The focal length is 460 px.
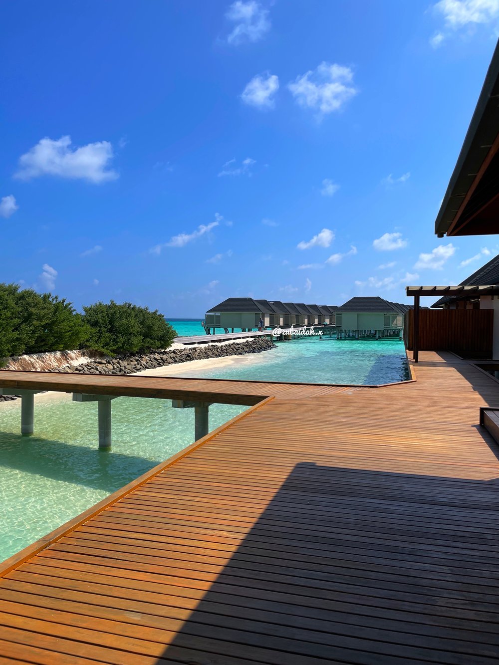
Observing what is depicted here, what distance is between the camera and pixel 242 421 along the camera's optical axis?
638 centimetres

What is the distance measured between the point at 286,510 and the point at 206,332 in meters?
48.2

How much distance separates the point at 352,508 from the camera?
3.38 meters

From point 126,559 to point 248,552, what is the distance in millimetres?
708

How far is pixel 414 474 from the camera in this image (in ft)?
13.4

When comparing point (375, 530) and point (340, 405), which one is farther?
point (340, 405)

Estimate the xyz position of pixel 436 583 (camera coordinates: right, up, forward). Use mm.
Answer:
(979, -1313, 2402)

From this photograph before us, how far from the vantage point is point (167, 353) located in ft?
89.6

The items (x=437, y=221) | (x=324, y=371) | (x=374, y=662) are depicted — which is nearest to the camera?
(x=374, y=662)

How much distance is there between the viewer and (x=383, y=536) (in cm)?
292

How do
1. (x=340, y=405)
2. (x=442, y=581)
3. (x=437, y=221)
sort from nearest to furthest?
(x=442, y=581) → (x=437, y=221) → (x=340, y=405)

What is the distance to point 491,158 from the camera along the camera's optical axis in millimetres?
3111

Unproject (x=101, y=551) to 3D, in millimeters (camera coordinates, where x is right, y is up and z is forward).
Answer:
(-892, -1321, 2773)

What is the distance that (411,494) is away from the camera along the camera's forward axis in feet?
11.9

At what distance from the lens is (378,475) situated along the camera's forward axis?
13.4 feet

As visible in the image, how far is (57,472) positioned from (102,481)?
993 mm

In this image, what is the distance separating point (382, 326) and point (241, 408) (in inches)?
1533

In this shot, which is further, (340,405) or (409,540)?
(340,405)

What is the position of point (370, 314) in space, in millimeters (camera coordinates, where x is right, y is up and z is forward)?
(13284, 1972, 50500)

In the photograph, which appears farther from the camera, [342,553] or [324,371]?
[324,371]

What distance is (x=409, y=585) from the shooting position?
7.82 feet

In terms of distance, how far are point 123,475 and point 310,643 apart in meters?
6.67

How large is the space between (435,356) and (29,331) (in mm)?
14783
